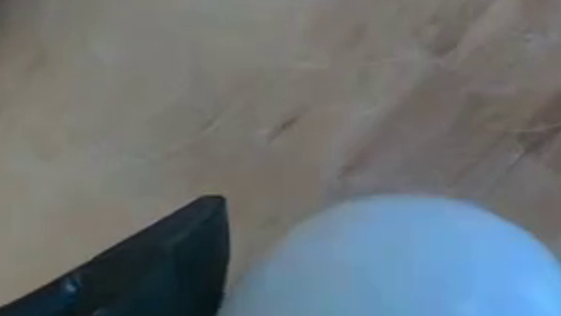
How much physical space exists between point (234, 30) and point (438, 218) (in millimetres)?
53

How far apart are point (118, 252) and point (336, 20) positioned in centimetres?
5.6

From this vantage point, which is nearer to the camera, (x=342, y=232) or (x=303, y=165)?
(x=342, y=232)

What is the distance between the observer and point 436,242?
0.081 m

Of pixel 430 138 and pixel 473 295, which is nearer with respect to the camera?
pixel 473 295

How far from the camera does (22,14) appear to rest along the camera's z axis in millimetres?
125

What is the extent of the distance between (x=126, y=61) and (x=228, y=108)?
21 mm

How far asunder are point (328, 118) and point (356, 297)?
0.047 meters

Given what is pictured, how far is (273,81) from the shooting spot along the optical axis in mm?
118

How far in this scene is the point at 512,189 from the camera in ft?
0.372

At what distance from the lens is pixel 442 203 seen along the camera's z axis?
0.294 ft

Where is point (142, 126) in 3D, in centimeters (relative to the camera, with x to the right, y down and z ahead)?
(-2.6, -0.6, 12.3)

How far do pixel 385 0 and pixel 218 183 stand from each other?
0.046 meters

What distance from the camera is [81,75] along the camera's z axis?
124 millimetres

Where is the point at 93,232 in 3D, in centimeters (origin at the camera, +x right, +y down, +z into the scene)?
(-3.7, 1.5, 13.1)

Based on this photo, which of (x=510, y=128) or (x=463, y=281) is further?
(x=510, y=128)

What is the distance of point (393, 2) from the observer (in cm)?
11.2

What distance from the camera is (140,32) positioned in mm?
119

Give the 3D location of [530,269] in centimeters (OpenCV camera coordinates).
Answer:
(3.2, 1.4, 8.0)

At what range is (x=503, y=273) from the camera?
7.8 cm
